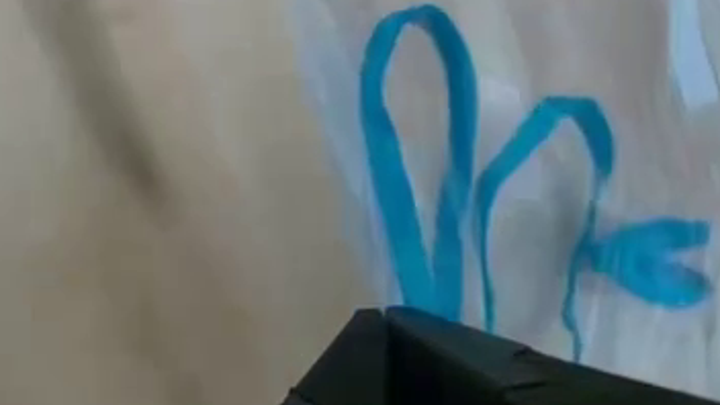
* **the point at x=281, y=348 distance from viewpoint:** 14 centimetres
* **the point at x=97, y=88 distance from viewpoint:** 13 centimetres
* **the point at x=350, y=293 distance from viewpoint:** 15 centimetres
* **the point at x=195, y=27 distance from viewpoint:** 14 centimetres
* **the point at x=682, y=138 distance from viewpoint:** 19 centimetres
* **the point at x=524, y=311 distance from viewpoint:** 17 centimetres
